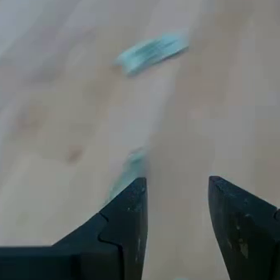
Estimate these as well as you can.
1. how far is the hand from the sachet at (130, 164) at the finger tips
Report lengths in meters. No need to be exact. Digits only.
0.09
